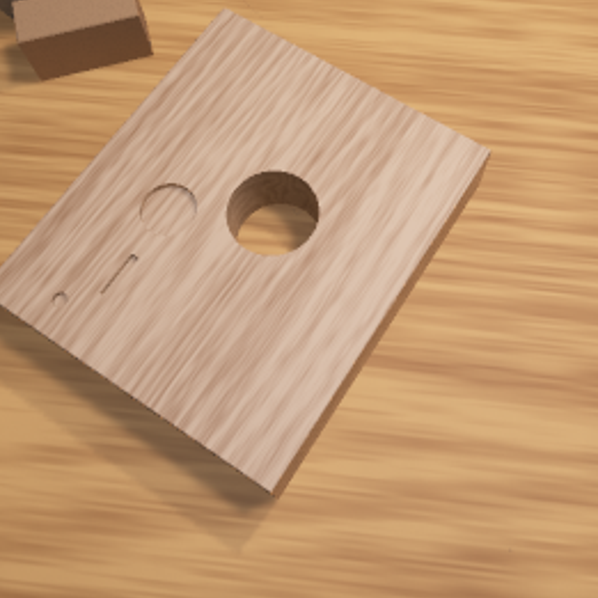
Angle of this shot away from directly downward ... 18°
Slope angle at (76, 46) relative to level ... 90°
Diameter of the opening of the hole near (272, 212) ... 1.8 in
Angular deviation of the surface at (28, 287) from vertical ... 90°
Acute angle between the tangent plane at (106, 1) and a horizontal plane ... 0°
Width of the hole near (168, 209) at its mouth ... 1.1 in
